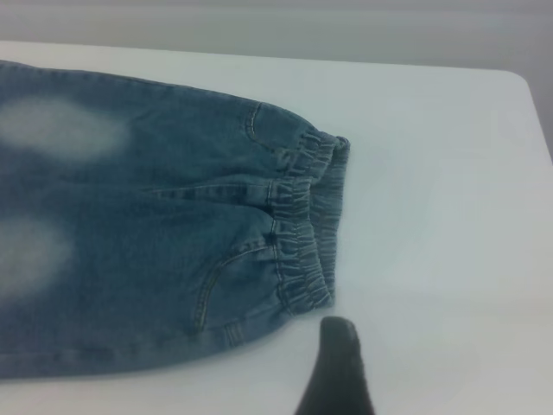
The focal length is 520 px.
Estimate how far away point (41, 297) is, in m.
0.469
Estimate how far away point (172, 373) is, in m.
0.429
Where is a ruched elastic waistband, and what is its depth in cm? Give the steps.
Location: (304, 226)
Edges: (274, 218), (337, 224)
Size in pixels = sqrt((337 - 274)^2 + (224 - 218)^2) = 63 px
Real size: about 6.4 cm
Distance = focal length * real size / size in pixels = 520 * 6.4 / 63 = 52.8 cm
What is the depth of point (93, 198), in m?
0.539
